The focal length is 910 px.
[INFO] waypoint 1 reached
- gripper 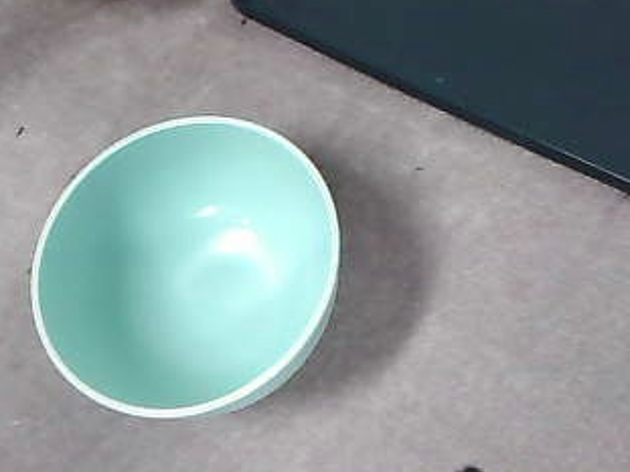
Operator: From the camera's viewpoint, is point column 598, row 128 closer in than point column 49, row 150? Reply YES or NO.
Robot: YES
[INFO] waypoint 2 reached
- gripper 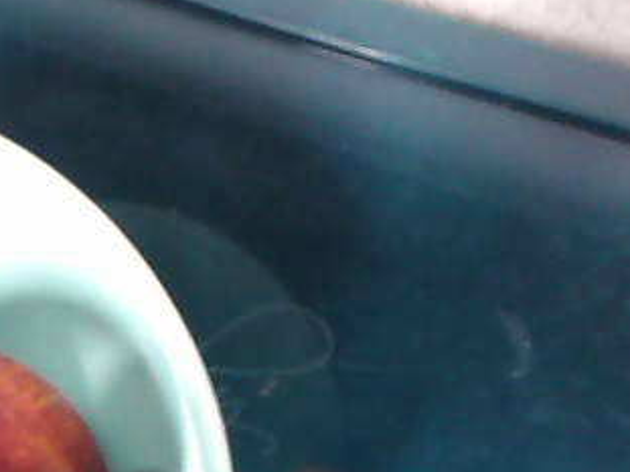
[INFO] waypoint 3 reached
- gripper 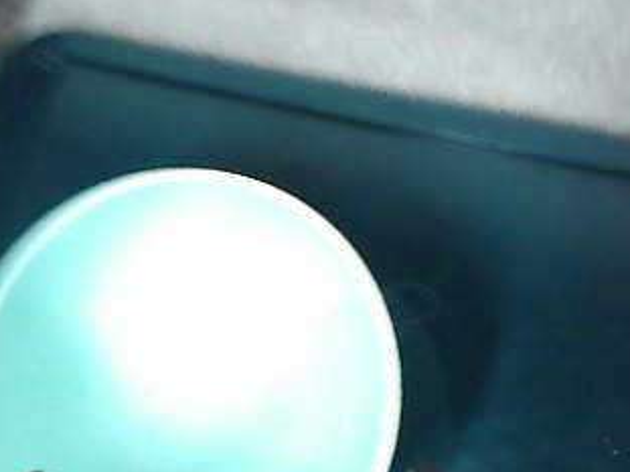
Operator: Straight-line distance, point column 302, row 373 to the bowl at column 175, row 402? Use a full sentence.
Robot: In the real scene, point column 302, row 373 and the bowl at column 175, row 402 are separated by 44 mm, point to point.
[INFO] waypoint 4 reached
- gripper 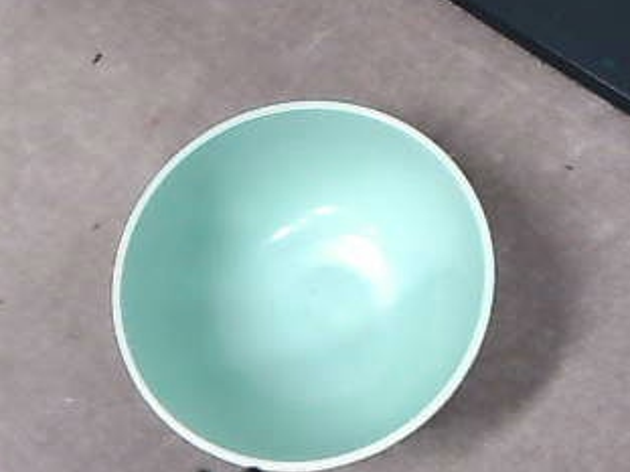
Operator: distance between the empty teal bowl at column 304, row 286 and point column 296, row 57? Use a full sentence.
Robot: Taking depth into account, the empty teal bowl at column 304, row 286 and point column 296, row 57 are 99 mm apart.
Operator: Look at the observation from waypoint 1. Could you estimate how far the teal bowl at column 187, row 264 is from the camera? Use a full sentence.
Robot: The photo places the teal bowl at column 187, row 264 at a depth of 384 mm.
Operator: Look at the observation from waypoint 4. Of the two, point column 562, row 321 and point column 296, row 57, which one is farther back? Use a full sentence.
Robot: Measured from the camera, the farther of point column 562, row 321 and point column 296, row 57 is point column 296, row 57.
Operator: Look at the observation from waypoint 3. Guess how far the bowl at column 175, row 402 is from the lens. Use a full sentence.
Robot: Relative to the camera, the bowl at column 175, row 402 sits at a depth of 290 mm.
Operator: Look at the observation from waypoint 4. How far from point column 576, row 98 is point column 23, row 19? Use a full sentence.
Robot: Going straight from point column 23, row 19 to point column 576, row 98 covers 238 mm.
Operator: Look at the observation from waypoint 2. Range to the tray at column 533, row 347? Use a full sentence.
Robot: The estimated depth of the tray at column 533, row 347 from the camera is 159 mm.
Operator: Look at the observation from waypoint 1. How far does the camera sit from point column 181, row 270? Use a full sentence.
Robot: From the lens, point column 181, row 270 is about 383 mm away.
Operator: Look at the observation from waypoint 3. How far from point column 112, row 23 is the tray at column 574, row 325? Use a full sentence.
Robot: Measured point to point, the tray at column 574, row 325 and point column 112, row 23 are 192 mm apart.
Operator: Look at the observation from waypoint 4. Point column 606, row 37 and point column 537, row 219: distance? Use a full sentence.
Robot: Point column 606, row 37 and point column 537, row 219 are 72 mm apart.
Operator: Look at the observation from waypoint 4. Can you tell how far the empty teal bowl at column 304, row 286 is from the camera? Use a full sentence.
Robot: From the lens, the empty teal bowl at column 304, row 286 is about 336 mm away.
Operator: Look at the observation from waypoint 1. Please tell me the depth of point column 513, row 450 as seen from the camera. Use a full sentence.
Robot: The camera is separated from point column 513, row 450 by 336 mm.
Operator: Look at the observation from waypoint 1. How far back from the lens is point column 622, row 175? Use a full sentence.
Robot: The photo places point column 622, row 175 at a depth of 365 mm.
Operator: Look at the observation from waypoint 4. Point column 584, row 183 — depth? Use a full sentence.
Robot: Point column 584, row 183 lies at roughly 336 mm from the camera.
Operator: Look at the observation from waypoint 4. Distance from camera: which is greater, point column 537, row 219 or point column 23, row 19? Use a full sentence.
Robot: Ranking point column 537, row 219 and point column 23, row 19 by depth, the farther comes out as point column 23, row 19.
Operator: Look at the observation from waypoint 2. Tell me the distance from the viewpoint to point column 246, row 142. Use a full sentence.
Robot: Measured from the camera, point column 246, row 142 is 168 mm away.
